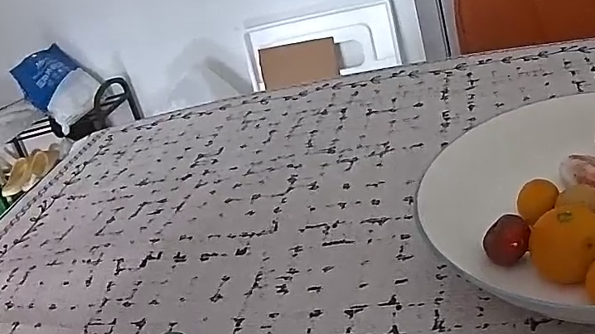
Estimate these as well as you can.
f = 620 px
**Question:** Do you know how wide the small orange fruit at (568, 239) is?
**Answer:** around 32mm

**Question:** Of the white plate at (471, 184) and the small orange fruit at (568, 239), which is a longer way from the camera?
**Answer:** the white plate

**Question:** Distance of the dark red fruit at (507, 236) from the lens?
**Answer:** around 297mm

